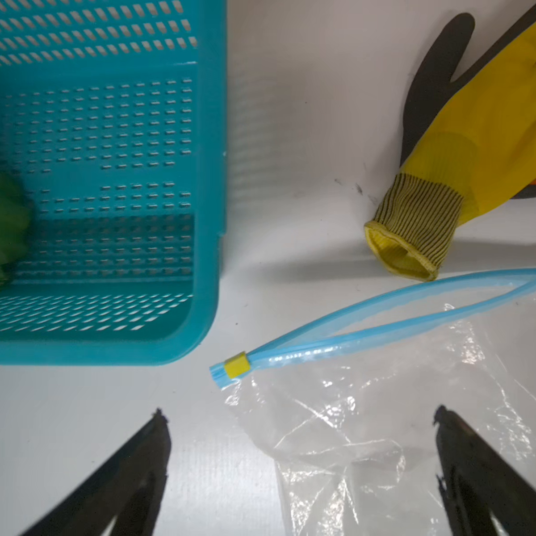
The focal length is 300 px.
Is the blue zip @ (396, 332) less than 290 mm from the gripper's fingertips? (Y/N) Y
